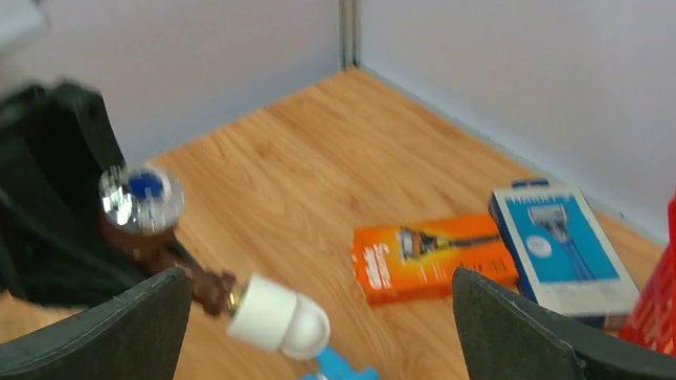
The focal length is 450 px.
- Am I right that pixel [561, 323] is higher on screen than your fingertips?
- No
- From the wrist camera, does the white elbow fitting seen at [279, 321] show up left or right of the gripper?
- Left
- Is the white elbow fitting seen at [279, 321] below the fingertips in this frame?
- Yes
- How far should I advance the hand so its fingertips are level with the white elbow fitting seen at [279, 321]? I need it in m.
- 0.036 m
